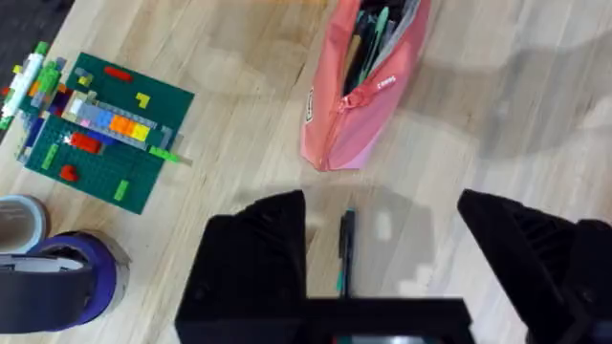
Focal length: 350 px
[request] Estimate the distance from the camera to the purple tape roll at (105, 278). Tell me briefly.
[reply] Its depth is about 0.364 meters.
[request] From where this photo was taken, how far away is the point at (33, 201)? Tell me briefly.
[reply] 0.411 meters from the camera.
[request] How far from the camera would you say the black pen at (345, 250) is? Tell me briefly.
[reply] I'd say 0.395 meters.
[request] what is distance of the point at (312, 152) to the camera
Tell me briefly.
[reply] Looks like 0.384 meters.
